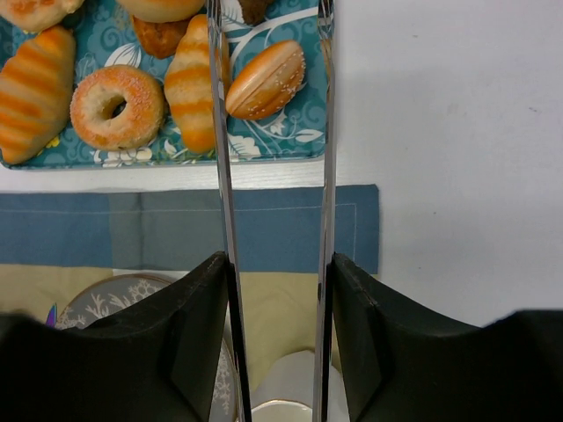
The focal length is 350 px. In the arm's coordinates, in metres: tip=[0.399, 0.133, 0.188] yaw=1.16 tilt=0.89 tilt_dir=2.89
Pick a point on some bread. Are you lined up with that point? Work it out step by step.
Bread: pixel (36, 78)
Going straight down, the gripper lands at: (317, 235)
Offset right in the image ~ -0.275 m
Offset up in the image ~ 0.157 m
Image right, in the arm's axes = (cos(yaw), sin(yaw)) = (cos(1.16), sin(1.16)) = (0.399, 0.917)
Image up, in the arm's axes = (-sin(yaw), cos(yaw)) = (-0.917, 0.399)
Move = offset right * image right + offset up * image up = -0.275 * (0.399, 0.917) + 0.157 * (-0.917, 0.399) = (-0.254, -0.190) m
New position = tip + move = (0.399, 0.133) + (-0.254, -0.190) = (0.145, -0.057) m
Distance to move = sqrt((-0.254)**2 + (-0.190)**2) = 0.317 m
Lined up (within 0.02 m)? 0.317 >= 0.02, so no
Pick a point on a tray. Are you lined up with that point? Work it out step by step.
Tray: pixel (290, 135)
Going straight down, the gripper lands at: (317, 235)
Offset right in the image ~ -0.025 m
Offset up in the image ~ 0.095 m
Image right, in the arm's axes = (cos(yaw), sin(yaw)) = (cos(1.16), sin(1.16)) = (0.399, 0.917)
Image up, in the arm's axes = (-sin(yaw), cos(yaw)) = (-0.917, 0.399)
Move = offset right * image right + offset up * image up = -0.025 * (0.399, 0.917) + 0.095 * (-0.917, 0.399) = (-0.097, 0.015) m
New position = tip + move = (0.399, 0.133) + (-0.097, 0.015) = (0.302, 0.148) m
Distance to move = sqrt((-0.097)**2 + 0.015**2) = 0.098 m
Lined up (within 0.02 m)? 0.098 >= 0.02, so no
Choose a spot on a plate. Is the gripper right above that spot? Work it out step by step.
Plate: pixel (114, 294)
Going straight down, the gripper lands at: (317, 235)
Offset right in the image ~ -0.208 m
Offset up in the image ~ -0.061 m
Image right, in the arm's axes = (cos(yaw), sin(yaw)) = (cos(1.16), sin(1.16)) = (0.399, 0.917)
Image up, in the arm's axes = (-sin(yaw), cos(yaw)) = (-0.917, 0.399)
Move = offset right * image right + offset up * image up = -0.208 * (0.399, 0.917) + (-0.061) * (-0.917, 0.399) = (-0.027, -0.215) m
New position = tip + move = (0.399, 0.133) + (-0.027, -0.215) = (0.372, -0.082) m
Distance to move = sqrt((-0.027)**2 + (-0.215)**2) = 0.217 m
Lined up (within 0.02 m)? 0.217 >= 0.02, so no
